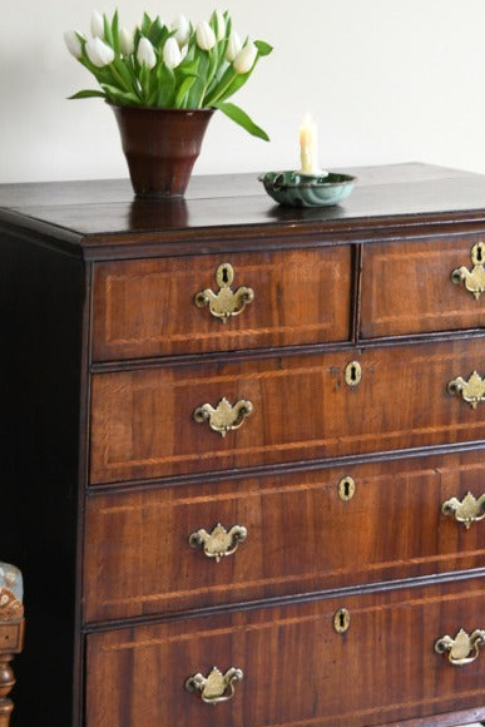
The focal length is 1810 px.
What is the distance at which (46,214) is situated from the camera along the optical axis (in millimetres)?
2692

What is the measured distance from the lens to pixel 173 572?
8.91 ft

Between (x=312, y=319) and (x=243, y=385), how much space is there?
0.48ft

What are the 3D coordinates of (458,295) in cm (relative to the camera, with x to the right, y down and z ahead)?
(34, -11, 285)

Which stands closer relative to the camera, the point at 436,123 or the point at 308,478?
the point at 308,478

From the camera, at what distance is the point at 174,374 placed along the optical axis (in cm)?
265

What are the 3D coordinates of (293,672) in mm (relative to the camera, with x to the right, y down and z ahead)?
(80, 480, 2843)

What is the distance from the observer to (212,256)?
263 cm

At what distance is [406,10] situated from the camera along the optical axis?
3343 mm

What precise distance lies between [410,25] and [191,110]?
752mm

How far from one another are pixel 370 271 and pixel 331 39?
69 centimetres

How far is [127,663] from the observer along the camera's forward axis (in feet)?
8.88

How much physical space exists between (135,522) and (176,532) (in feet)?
0.23

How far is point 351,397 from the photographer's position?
2.79 meters

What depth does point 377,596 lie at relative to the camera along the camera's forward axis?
289cm

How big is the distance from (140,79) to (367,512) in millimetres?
763

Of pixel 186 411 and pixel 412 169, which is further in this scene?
pixel 412 169

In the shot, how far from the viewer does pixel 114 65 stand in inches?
111

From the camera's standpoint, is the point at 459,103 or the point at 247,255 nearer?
the point at 247,255

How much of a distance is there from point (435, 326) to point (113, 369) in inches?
21.6

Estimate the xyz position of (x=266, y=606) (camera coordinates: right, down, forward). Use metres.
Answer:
(0.04, 0.37, 2.80)
